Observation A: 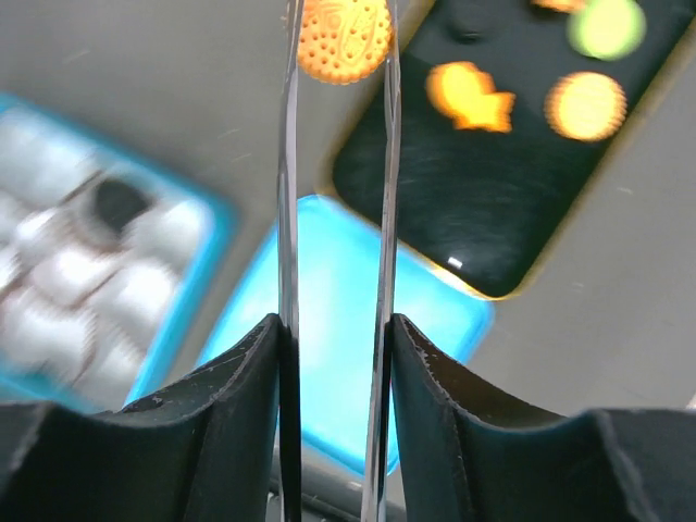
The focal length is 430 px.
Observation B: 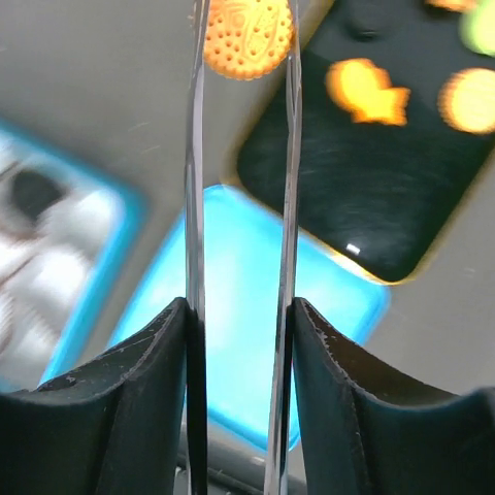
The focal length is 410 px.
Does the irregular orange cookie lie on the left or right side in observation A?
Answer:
right
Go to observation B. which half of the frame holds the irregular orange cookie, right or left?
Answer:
right
